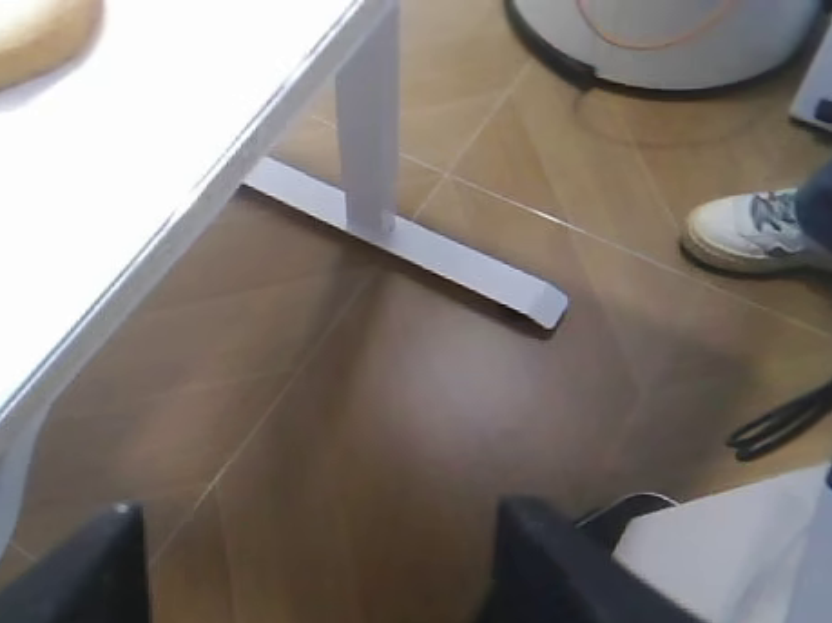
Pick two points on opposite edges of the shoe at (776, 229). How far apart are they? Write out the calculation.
Actual size ≈ 11.1 cm
Edge pixels: (776, 273), (777, 191)
Apparent size = √((777 - 776)² + (273 - 191)²) = 82 px
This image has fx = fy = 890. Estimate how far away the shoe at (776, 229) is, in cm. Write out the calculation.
Distance from the camera = focal length · actual size / apparent size = 890 · 11.1 / 82 = 120.5 cm
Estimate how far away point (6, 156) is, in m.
0.341
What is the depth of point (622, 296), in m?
1.294
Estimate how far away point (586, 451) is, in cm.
118.0
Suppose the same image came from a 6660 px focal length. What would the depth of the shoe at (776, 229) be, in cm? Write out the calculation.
Distance from the camera = focal length · actual size / apparent size = 6660 · 11.1 / 82 = 901.5 cm
